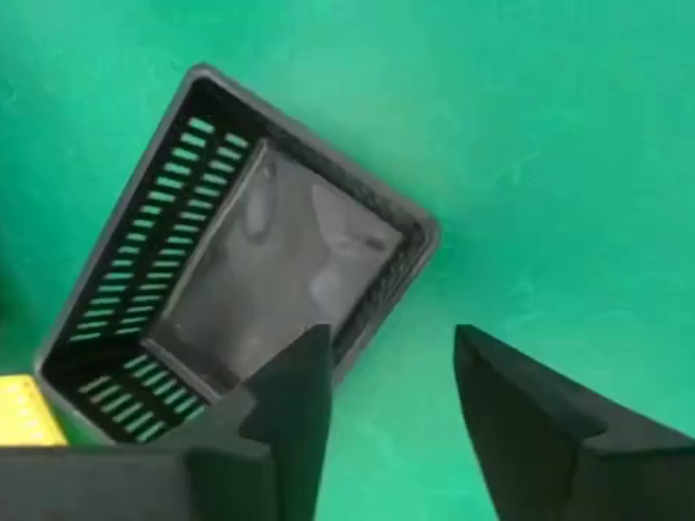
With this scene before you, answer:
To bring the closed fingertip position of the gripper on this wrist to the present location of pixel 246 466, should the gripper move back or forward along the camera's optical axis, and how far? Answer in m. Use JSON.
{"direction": "back", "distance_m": 0.064}

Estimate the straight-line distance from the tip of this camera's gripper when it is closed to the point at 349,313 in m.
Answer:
0.11

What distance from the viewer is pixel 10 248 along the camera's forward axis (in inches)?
10.66

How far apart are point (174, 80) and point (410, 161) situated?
5.03 inches

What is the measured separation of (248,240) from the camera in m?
0.23

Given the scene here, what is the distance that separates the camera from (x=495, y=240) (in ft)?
0.67

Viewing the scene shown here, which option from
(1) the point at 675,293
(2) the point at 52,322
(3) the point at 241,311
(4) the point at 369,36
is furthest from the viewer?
(2) the point at 52,322

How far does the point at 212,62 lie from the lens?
9.17 inches

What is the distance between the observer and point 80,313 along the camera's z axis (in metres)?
0.20

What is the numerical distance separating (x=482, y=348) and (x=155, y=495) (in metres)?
0.07

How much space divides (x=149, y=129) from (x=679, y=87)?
0.795ft

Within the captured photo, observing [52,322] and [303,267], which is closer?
[303,267]

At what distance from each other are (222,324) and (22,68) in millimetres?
183

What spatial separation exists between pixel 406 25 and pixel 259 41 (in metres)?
0.07

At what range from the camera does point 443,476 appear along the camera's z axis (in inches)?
8.49

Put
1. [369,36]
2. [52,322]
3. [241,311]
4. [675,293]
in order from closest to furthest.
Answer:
1. [675,293]
2. [369,36]
3. [241,311]
4. [52,322]

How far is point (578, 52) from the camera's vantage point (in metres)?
0.19

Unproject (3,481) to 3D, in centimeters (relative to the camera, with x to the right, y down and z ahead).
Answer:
(-2.7, 1.7, 3.7)

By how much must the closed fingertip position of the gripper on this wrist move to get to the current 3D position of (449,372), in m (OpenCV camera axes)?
(0.034, 0.031, 0.103)

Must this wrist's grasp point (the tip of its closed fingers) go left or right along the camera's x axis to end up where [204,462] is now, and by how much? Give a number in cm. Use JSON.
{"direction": "left", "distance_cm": 2.4}

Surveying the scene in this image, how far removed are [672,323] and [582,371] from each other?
0.04m

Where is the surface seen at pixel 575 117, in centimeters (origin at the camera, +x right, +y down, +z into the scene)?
(9.5, -5.9, 19.3)

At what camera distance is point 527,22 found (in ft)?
0.64

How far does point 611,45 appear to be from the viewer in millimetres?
188

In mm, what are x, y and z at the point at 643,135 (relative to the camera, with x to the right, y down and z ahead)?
(120, -51, 187)

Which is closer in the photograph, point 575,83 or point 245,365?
point 575,83

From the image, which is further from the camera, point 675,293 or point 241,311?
point 241,311
